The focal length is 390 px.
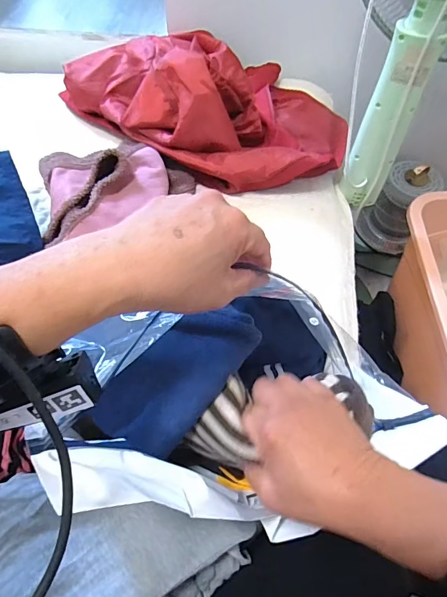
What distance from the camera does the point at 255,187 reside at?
752mm

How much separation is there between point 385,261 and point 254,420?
1095 millimetres

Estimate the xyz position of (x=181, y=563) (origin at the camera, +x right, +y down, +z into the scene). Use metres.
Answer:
(-0.040, 0.249, 0.370)

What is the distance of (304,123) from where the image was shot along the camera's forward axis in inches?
33.92

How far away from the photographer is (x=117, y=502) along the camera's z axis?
0.233 m

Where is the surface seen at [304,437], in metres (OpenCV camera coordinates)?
(0.058, 0.100, 0.283)

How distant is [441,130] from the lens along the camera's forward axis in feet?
4.188

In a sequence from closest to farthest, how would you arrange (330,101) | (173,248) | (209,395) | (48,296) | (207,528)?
1. (48,296)
2. (173,248)
3. (209,395)
4. (207,528)
5. (330,101)

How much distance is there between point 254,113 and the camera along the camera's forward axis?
751 millimetres

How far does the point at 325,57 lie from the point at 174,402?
1.236m

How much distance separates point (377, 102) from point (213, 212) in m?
0.576

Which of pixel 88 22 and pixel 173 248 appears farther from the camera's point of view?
pixel 88 22

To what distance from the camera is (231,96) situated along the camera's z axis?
28.62 inches

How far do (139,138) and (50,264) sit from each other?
0.688 metres

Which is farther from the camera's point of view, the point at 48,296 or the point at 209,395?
the point at 209,395

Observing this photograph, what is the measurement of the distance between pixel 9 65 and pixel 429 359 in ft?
4.358

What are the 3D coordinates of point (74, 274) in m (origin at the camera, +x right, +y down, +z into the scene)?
(-0.076, -0.012, 0.202)

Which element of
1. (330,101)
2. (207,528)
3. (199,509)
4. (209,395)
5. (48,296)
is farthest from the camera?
(330,101)

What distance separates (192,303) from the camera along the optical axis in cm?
23.9

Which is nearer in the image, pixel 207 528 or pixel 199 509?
pixel 199 509

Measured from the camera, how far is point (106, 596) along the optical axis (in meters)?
0.337

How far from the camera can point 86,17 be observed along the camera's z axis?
1.080m

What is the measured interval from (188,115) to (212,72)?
0.085 metres
